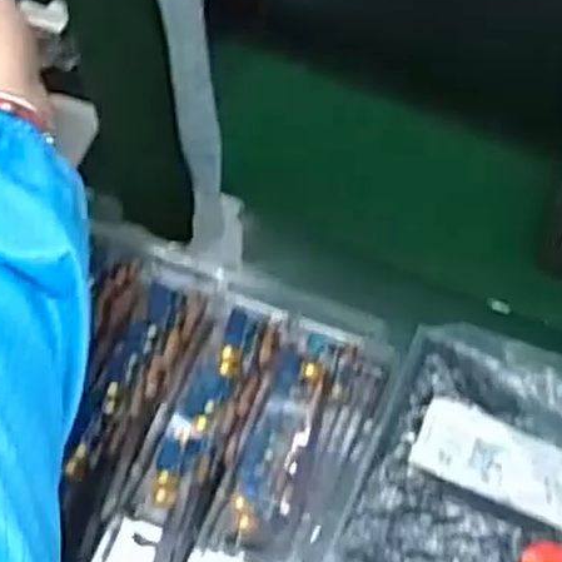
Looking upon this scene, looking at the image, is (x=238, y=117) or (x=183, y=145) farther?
(x=238, y=117)

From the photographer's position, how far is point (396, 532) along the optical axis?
451 mm

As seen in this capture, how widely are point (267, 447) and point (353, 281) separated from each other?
123 millimetres

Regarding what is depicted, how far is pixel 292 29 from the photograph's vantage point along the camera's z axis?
63.6 cm

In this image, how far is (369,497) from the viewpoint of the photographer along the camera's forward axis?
1.496 feet

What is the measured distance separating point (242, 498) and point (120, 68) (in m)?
0.212

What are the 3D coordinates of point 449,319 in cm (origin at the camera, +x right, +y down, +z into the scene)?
(9.9, 2.3, 51.9)

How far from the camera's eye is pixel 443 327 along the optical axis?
49.7cm

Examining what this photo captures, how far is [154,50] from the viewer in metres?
0.361

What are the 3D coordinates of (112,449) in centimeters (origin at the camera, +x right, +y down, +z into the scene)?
(-8.2, 8.2, 44.0)

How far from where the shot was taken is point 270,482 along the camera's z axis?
0.446 meters

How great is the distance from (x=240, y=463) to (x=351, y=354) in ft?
0.265

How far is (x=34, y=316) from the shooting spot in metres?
0.366

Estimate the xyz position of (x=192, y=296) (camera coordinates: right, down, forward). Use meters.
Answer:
(-0.047, 0.008, 0.477)

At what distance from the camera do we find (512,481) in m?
0.452

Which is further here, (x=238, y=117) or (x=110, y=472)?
(x=238, y=117)

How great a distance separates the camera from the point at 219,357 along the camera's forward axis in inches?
18.19

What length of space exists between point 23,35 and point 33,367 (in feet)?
0.629

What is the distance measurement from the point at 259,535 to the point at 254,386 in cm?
7.3

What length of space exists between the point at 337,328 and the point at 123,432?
122mm
